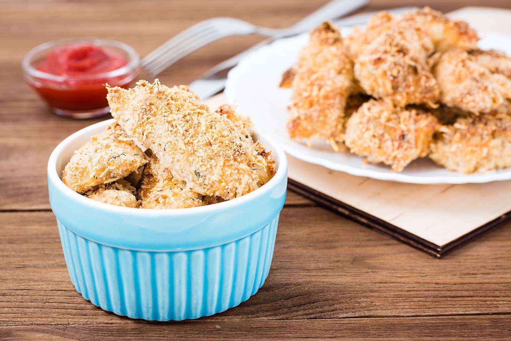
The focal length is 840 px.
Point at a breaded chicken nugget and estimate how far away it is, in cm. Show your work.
Location: (188, 138)
Edges: (109, 88), (257, 186)
Span in pixels = √((257 − 109)² + (186 − 88)²) = 178 px
Real span ≈ 7.1 cm
Depth = focal length × real span / span in pixels = 840 × 7.1 / 178 = 33.5 cm
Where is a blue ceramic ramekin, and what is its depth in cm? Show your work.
Location: (166, 246)
Edges: (60, 238), (270, 254)
Span in pixels = √((270 − 60)² + (254 − 238)²) = 211 px
Real span ≈ 8.2 cm
Depth = focal length × real span / span in pixels = 840 × 8.2 / 211 = 32.6 cm
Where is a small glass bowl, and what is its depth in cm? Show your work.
Location: (79, 87)
Edges: (28, 84), (138, 73)
Span in pixels = √((138 − 28)² + (84 − 73)²) = 111 px
Real span ≈ 7.1 cm
Depth = focal length × real span / span in pixels = 840 × 7.1 / 111 = 53.7 cm
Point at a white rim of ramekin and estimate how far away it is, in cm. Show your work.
Location: (162, 213)
Edges: (49, 178), (274, 186)
Span in pixels = √((274 − 49)² + (186 − 178)²) = 225 px
Real span ≈ 8.6 cm
Depth = focal length × real span / span in pixels = 840 × 8.6 / 225 = 32.1 cm
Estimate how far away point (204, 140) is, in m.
0.332
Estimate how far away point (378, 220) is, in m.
0.409
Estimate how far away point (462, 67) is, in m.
0.433
